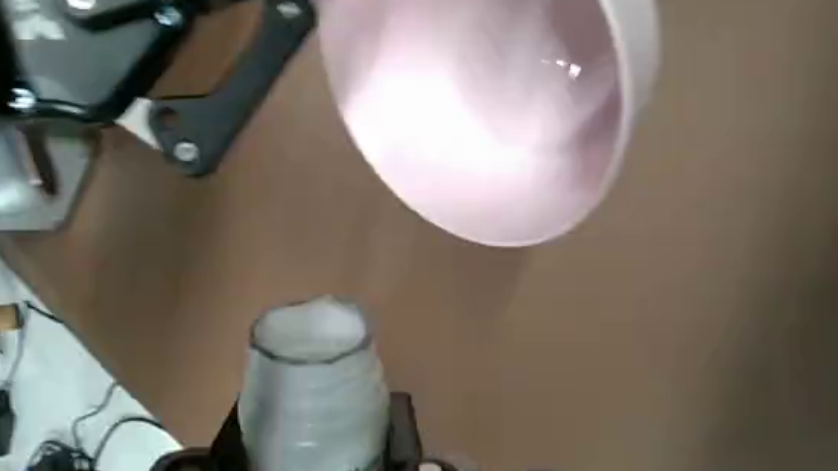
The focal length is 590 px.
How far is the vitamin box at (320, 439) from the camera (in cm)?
12.4
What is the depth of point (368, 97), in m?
0.221
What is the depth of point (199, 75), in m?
0.621
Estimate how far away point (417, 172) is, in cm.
22.2
